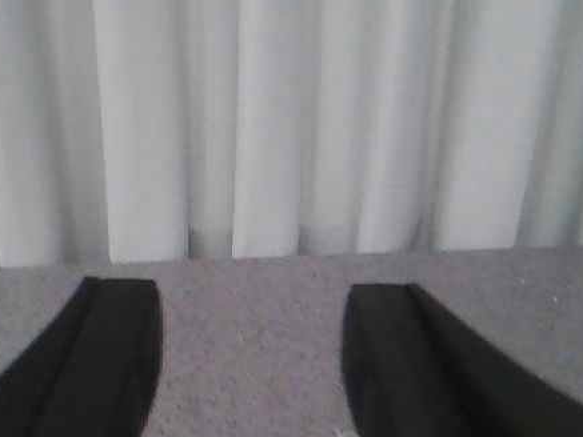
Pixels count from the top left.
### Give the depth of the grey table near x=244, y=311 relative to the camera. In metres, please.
The grey table near x=244, y=311 appears at a camera distance of 0.637 m.

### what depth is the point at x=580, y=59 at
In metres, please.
The distance from the camera to the point at x=580, y=59 is 0.693 m.

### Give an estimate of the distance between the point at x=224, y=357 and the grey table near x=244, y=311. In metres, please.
Measured point to point, the point at x=224, y=357 and the grey table near x=244, y=311 are 0.067 m apart.

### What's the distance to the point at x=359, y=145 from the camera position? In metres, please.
Along the camera's viewing axis, the point at x=359, y=145 is 0.690 m out.

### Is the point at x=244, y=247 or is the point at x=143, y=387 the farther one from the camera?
When the point at x=244, y=247 and the point at x=143, y=387 are compared by camera distance, the farther is the point at x=244, y=247.

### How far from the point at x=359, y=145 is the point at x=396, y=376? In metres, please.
The direct distance between the point at x=396, y=376 and the point at x=359, y=145 works out to 0.607 m.

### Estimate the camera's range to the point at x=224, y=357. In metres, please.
From the viewpoint of this photo, the point at x=224, y=357 is 0.581 m away.

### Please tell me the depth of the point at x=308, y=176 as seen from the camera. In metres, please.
The distance from the camera to the point at x=308, y=176 is 0.716 m.

